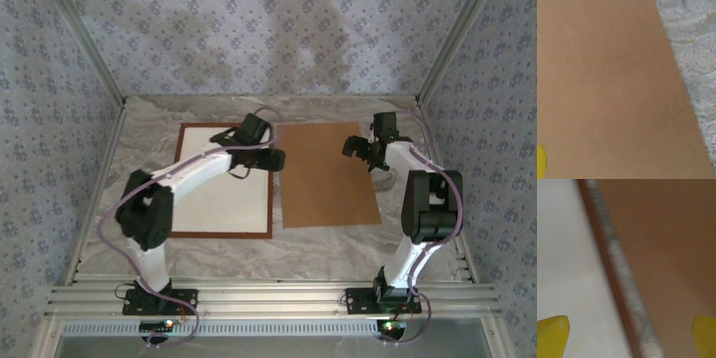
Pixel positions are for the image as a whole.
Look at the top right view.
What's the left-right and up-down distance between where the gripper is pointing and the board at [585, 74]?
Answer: 44 millimetres left and 8 millimetres up
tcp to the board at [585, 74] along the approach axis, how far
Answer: Approximately 85 millimetres
